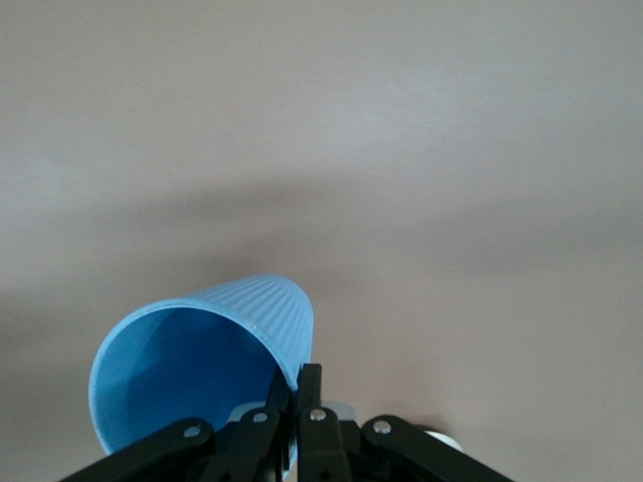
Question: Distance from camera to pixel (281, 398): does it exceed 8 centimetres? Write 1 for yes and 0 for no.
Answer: 1

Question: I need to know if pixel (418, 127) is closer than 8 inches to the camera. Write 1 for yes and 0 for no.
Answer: 0

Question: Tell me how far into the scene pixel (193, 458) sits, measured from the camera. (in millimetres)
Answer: 104 millimetres.

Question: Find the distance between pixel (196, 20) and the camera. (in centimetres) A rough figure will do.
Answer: 37 centimetres.

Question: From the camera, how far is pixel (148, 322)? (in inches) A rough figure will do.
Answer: 7 inches.

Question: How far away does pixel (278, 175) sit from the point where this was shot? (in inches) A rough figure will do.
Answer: 16 inches.

